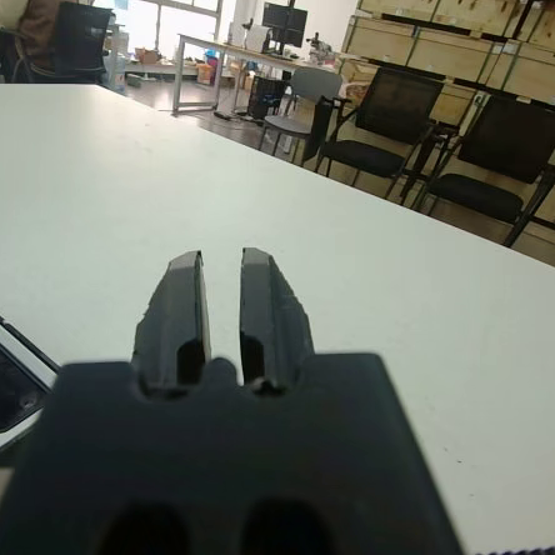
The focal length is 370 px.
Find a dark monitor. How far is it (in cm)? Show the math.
Location: (274, 16)
Opposite edges: (263, 21), (303, 28)
Size in pixels = √((303 - 263)² + (28 - 21)²) = 41 px
Real size ≈ 46.4 cm
Depth = focal length · real size / size in pixels = 370 · 46.4 / 41 = 418.7 cm
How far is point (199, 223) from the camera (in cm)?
40.7
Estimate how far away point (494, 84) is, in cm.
241.2
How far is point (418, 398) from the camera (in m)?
0.250
